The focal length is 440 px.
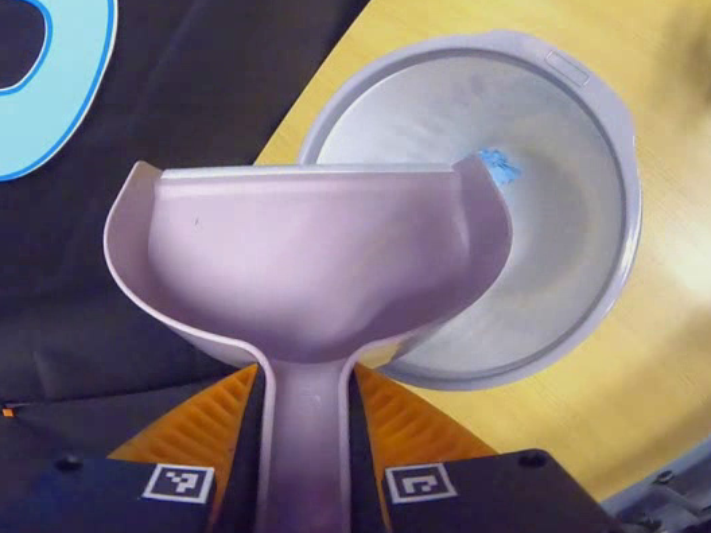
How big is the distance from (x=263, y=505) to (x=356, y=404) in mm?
42

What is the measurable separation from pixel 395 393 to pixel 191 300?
0.272 feet

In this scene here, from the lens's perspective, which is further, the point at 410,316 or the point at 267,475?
the point at 410,316

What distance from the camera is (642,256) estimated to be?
355mm

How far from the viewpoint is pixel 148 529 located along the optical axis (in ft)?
0.181

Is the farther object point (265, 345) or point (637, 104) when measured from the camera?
point (637, 104)

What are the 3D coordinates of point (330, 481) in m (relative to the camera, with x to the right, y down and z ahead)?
(-0.005, 0.066, 0.103)

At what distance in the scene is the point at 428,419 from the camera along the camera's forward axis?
11.3 centimetres

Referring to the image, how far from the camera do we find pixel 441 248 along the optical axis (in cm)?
17.2

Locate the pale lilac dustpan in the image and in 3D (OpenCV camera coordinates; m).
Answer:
[299,253], at (-0.021, -0.005, 0.161)

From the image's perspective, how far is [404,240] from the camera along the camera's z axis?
0.556ft

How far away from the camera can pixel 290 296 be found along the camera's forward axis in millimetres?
159

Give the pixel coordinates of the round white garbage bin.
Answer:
(568, 253)

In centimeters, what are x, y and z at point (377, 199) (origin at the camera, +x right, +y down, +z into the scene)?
(0.9, -3.0, 16.8)

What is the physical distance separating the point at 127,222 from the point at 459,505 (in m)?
0.145

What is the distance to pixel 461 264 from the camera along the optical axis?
17.1 centimetres

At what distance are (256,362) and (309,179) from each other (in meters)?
0.081

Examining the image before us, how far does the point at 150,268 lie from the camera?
0.150m

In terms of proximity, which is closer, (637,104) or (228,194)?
(228,194)
